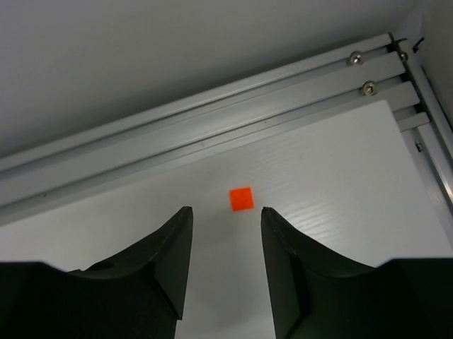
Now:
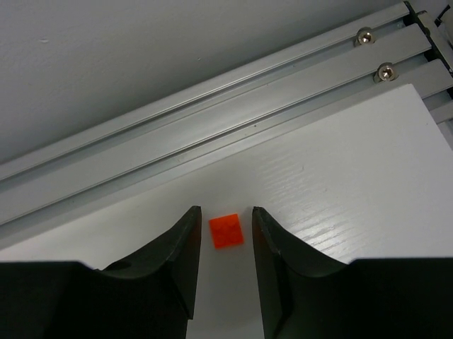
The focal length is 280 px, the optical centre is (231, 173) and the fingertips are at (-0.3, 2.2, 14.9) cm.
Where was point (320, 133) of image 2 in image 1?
[313, 133]
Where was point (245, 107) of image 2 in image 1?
[251, 110]
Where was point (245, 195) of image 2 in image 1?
[250, 178]
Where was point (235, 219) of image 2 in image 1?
[246, 192]
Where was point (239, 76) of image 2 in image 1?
[246, 85]
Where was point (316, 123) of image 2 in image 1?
[310, 125]
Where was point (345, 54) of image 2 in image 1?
[339, 71]
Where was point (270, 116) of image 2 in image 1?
[272, 117]
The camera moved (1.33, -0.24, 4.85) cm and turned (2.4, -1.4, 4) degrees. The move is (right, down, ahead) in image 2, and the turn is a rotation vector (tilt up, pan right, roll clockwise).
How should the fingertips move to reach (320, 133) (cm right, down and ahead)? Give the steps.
Match in image 1: (313, 133)
Lens distortion: small
Corrected for the turn = (313, 133) rotated by (-2.4, 1.4, -4) degrees = (317, 139)
Disparity in y = 139 − 133 = 6 px, too small to triangulate
Depth by eye ≈ 16.0 cm
Right of the camera = (x − centre x) × depth ÷ focal length = (320 − 231) × 16.0 ÷ 280 = 5.1 cm
Down from the camera = (y − centre y) × depth ÷ focal length = (133 − 173) × 16.0 ÷ 280 = -2.3 cm
Offset = (right, down, depth) − fingertips = (5.1, -2.3, 16.0) − (-0.3, 2.2, 14.9) = (5.4, -4.5, 1.1) cm
Would closing now pinch that exact spot? no
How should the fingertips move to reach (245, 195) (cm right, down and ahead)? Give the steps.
Match in image 1: (250, 178)
Lens distortion: small, but there's too little parallax to triangulate reliably
Depth by eye ≈ 15.6 cm
Right of the camera = (x − centre x) × depth ÷ focal length = (245 − 231) × 15.6 ÷ 280 = 0.8 cm
Down from the camera = (y − centre y) × depth ÷ focal length = (195 − 173) × 15.6 ÷ 280 = 1.2 cm
Offset = (right, down, depth) − fingertips = (0.8, 1.2, 15.6) − (-0.3, 2.2, 14.9) = (1.1, -1.0, 0.7) cm
Would closing now pinch that exact spot? maybe
